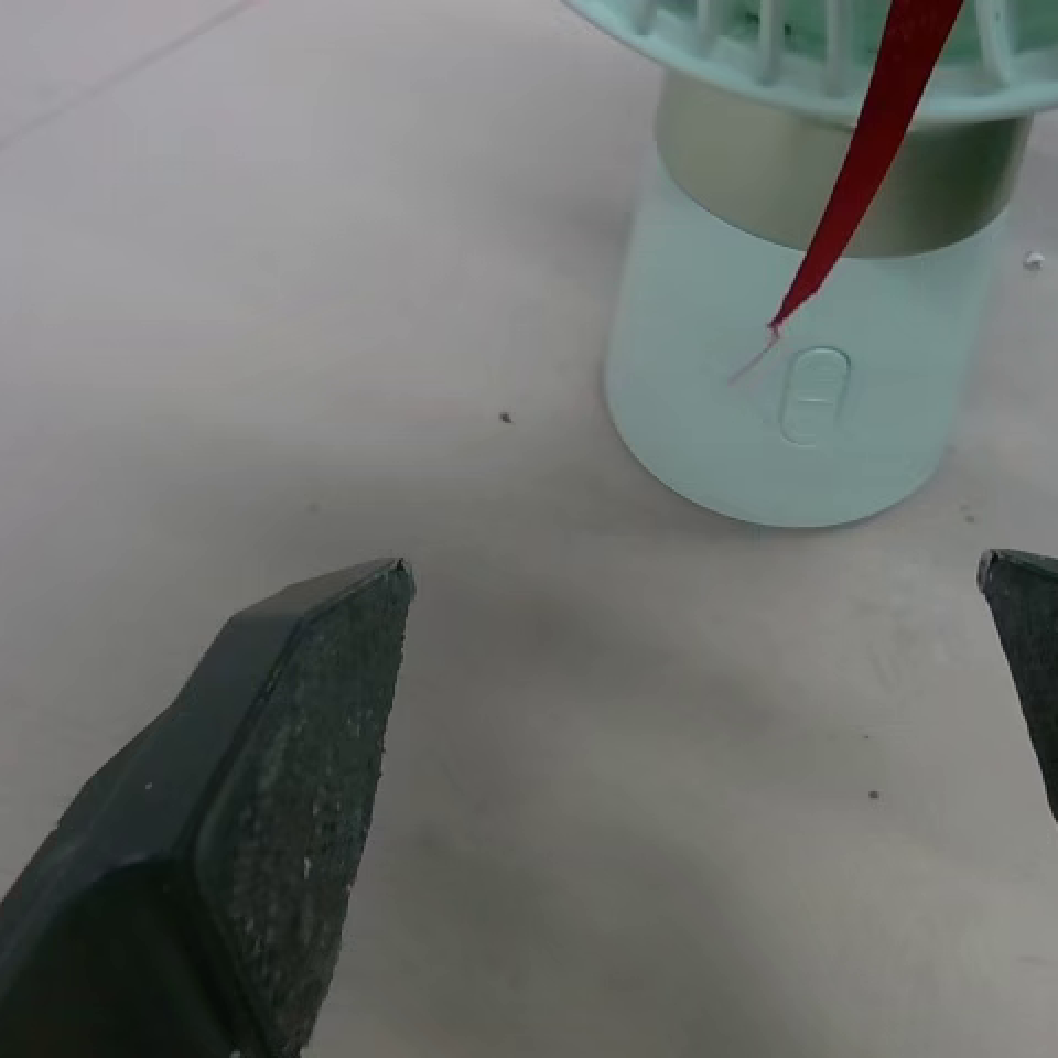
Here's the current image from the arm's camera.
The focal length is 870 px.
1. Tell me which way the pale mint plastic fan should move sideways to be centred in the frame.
left
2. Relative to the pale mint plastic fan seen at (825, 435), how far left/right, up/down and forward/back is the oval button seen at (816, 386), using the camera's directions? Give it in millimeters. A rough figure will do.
left 3, then up 8, then back 8
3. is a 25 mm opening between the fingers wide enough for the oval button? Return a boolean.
true
